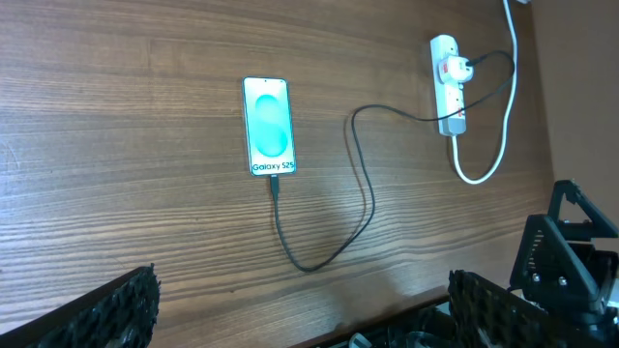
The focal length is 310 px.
lateral correction for the rectangular phone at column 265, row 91:
left
